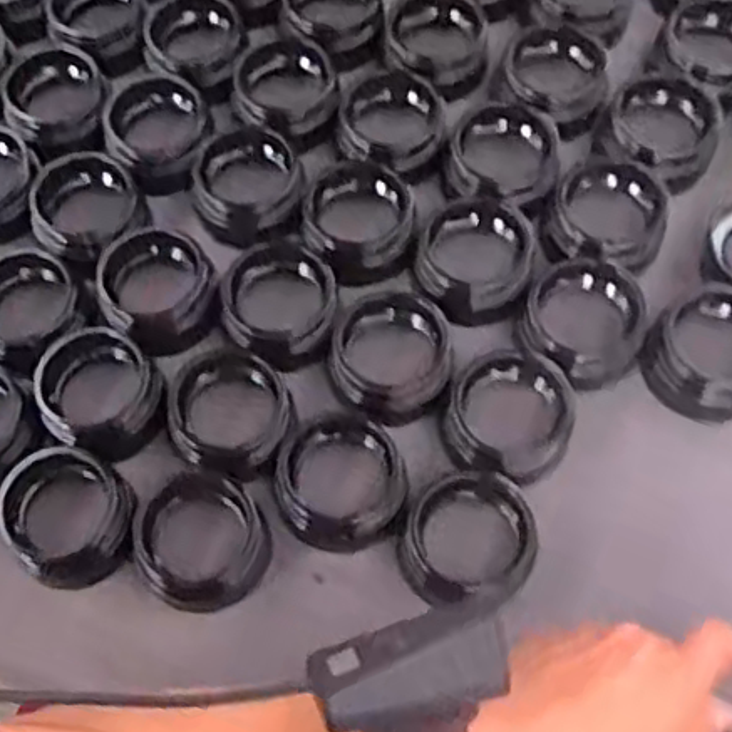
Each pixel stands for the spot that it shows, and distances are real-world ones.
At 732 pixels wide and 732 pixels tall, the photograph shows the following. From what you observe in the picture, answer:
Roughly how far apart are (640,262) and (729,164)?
11.0 cm

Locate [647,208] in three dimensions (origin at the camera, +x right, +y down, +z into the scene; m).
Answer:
(0.156, -0.086, 0.558)

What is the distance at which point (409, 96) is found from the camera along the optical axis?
0.593 metres

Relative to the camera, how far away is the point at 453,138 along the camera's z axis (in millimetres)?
583

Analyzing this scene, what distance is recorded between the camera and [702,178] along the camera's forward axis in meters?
0.608

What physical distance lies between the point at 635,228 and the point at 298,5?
266 mm

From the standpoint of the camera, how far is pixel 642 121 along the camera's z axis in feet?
1.944

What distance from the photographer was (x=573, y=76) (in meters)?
0.612

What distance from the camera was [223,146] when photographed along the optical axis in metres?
0.576

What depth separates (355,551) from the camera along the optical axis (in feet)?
1.618

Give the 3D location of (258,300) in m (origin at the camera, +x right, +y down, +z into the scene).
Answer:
(-0.059, -0.035, 0.535)

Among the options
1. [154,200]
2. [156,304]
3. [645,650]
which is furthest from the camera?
[154,200]

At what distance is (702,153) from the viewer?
594 mm

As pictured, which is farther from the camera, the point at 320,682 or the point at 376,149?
the point at 376,149

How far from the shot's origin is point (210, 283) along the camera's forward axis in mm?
538

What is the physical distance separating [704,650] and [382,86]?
14.32 inches

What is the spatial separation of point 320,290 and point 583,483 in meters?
0.174

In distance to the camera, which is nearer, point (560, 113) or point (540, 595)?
point (540, 595)

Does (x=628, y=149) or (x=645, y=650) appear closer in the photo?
(x=645, y=650)

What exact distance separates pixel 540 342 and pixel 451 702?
242mm

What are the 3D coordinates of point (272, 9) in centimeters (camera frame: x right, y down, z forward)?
(-6.2, -23.2, 65.4)

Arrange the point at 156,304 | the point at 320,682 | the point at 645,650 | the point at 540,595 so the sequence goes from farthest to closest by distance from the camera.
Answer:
the point at 156,304
the point at 540,595
the point at 645,650
the point at 320,682

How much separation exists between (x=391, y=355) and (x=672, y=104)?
0.231 m
